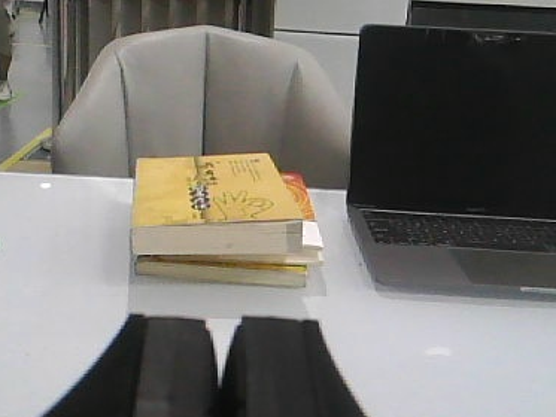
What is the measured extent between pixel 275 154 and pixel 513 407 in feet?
2.535

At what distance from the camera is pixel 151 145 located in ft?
3.848

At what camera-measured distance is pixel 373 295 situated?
0.646 meters

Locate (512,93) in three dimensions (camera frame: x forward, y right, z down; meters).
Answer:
(0.838, 0.259, -0.129)

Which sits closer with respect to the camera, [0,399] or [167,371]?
[167,371]

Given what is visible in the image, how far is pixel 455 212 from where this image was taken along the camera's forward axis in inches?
33.64

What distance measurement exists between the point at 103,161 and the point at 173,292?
0.540 metres

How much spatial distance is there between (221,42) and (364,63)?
1.518 ft

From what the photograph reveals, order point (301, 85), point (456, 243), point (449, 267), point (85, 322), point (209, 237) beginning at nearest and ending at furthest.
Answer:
point (85, 322) < point (209, 237) < point (449, 267) < point (456, 243) < point (301, 85)

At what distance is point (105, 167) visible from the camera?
1112mm

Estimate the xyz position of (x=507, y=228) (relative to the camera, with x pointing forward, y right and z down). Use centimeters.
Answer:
(81.5, 24.7, 2.2)

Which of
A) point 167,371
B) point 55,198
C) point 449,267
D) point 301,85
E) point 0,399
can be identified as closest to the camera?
point 167,371

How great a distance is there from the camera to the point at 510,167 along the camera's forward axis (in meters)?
0.852

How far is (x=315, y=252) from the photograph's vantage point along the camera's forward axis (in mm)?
653

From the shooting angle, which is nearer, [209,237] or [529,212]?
[209,237]

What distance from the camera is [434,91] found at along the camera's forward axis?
32.80 inches

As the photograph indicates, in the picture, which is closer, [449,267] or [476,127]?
[449,267]

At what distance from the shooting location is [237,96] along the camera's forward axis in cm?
122.3

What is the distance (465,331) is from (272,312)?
0.154m

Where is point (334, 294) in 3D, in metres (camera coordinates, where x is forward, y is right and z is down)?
(0.644, 0.049, 0.075)

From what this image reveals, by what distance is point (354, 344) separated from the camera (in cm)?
56.1

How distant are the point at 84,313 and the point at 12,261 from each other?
12.5 centimetres

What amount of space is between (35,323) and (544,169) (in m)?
0.588
